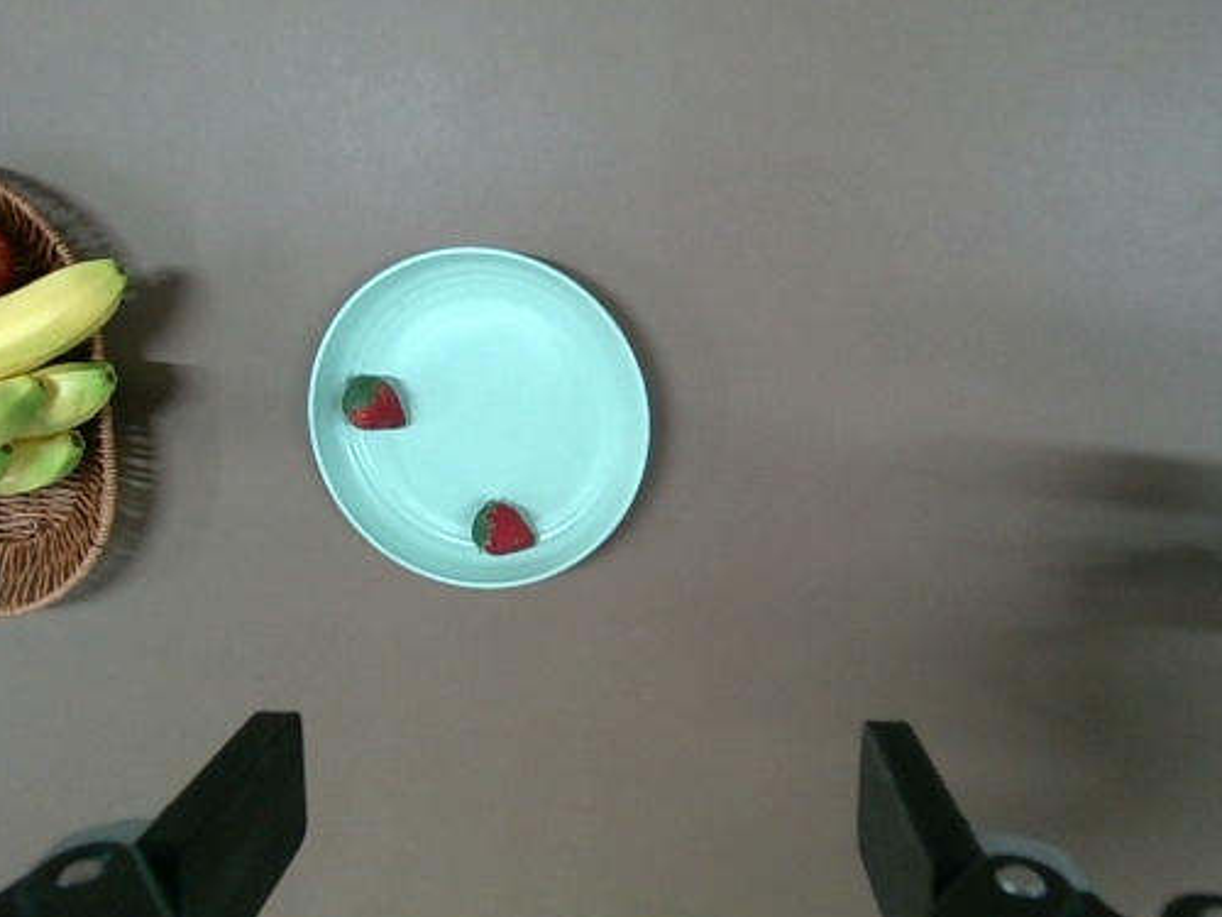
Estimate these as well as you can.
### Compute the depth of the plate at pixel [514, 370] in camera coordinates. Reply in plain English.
Relative to the camera, the plate at pixel [514, 370] sits at a depth of 552mm.

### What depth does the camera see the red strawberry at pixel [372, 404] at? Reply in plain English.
Looking through the camera, the red strawberry at pixel [372, 404] is about 539mm away.

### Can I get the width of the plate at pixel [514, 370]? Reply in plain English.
The width across the plate at pixel [514, 370] works out to 197mm.

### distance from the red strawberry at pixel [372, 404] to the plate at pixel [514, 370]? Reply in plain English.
Going straight from the red strawberry at pixel [372, 404] to the plate at pixel [514, 370] covers 83mm.

